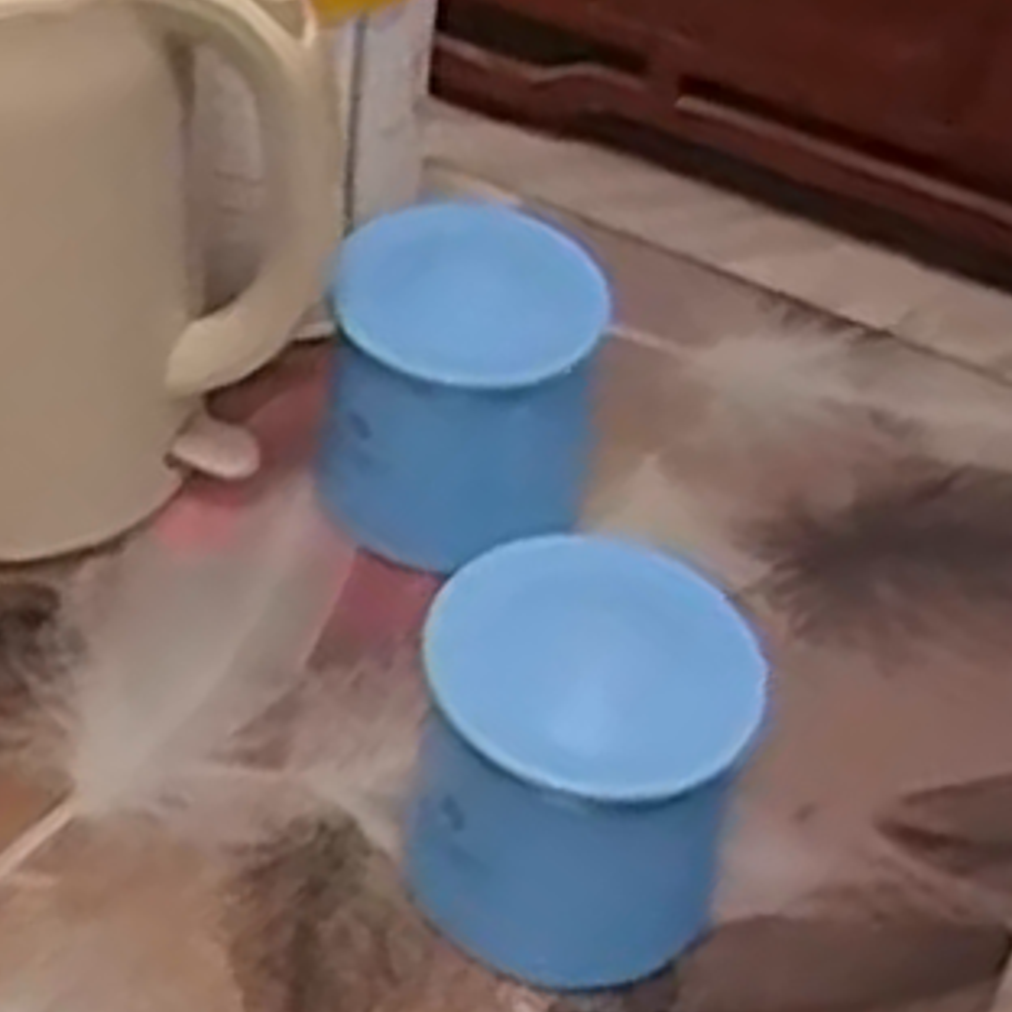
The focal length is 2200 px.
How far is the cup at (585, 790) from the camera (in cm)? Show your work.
Edges: (585, 534), (585, 992)
Actual span: about 14.5 cm
Span in the image = 992 - 534 = 458 px
Distance from the camera = focal length * actual span / span in the image = 2200 * 14.5 / 458 = 69.7 cm
